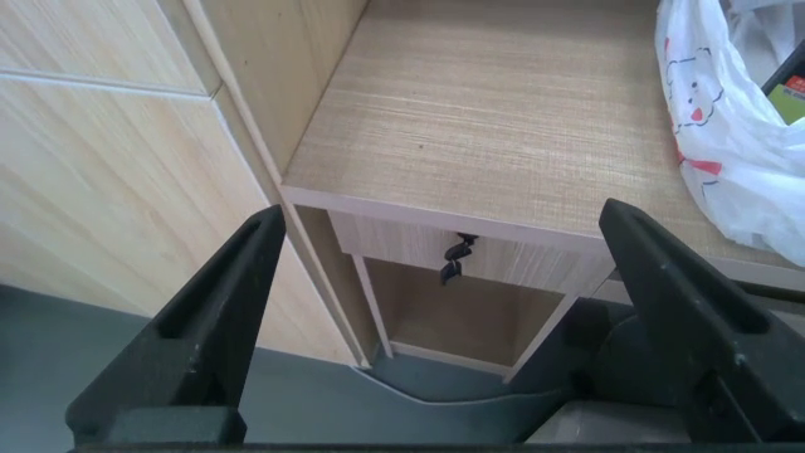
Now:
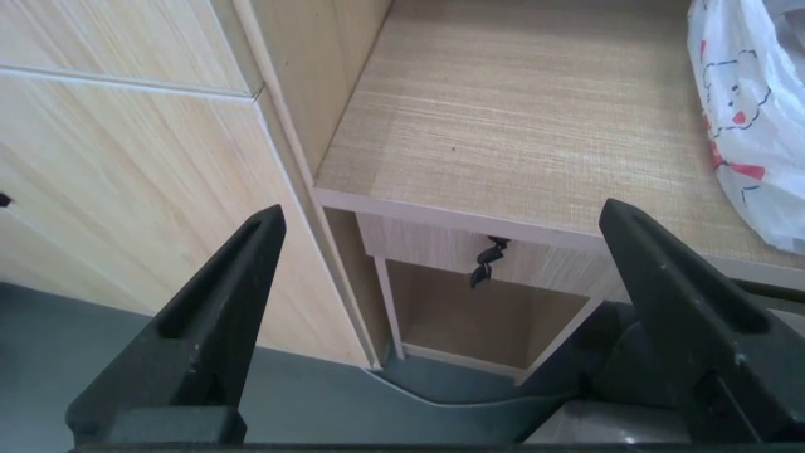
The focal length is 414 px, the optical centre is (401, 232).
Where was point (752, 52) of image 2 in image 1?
[707, 49]
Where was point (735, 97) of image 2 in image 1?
[694, 94]
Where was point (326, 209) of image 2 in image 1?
[297, 207]
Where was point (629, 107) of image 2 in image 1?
[598, 104]
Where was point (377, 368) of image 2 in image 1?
[366, 366]
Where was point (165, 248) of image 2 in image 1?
[145, 247]
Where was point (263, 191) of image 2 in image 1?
[232, 190]
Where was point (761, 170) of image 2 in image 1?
[718, 165]
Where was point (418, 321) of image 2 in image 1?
[405, 320]
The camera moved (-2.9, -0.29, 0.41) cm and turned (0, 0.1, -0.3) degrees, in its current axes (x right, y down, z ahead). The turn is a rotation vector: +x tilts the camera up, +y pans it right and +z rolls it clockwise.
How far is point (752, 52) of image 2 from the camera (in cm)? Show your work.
Same point in image 1: (707, 49)
Lens distortion: small
Corrected for the turn = (707, 49) rotated by (0, -0.1, 0.3) degrees = (707, 51)
Parallax in x = 707 - 752 = -45 px
Pixels from centre = 707 - 401 = 306 px
Depth = (focal length × move right - pixels from centre × move ahead) / parallax = (414 × (-2.9) - 306 × 0.41) / (-45) = (-1200.6 - 125.46) / (-45) = -1326.06 / (-45) = 29.5 cm
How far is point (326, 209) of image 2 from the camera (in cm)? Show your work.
Same point in image 1: (297, 207)
Lens distortion: small
Corrected for the turn = (297, 207) rotated by (0, -0.1, 0.3) degrees = (296, 206)
Parallax in x = 296 - 326 = -30 px
Pixels from centre = 296 - 401 = -105 px
Depth = (focal length × move right - pixels from centre × move ahead) / parallax = (414 × (-2.9) - (-105) × 0.41) / (-30) = (-1200.6 - (-43.05)) / (-30) = -1157.55 / (-30) = 38.6 cm
